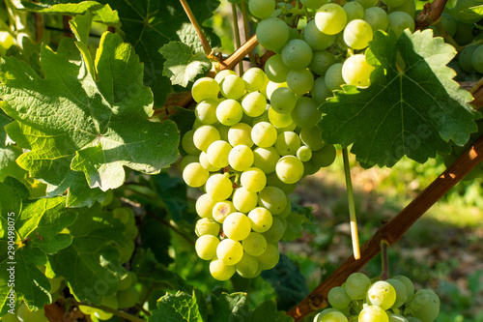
From the camera's point of view, is the bunch of green grapes at (247, 168) more than 30 inches away?
(A) Yes
(B) No
(B)
Which object has the greater depth, the vine leaf at (92, 255) or the individual green grape at (330, 18)?
(A) the vine leaf
(B) the individual green grape
(A)
What's the depth to the large green leaf at (402, 103)?
(A) 16.1 inches
(B) 34.8 inches
(A)
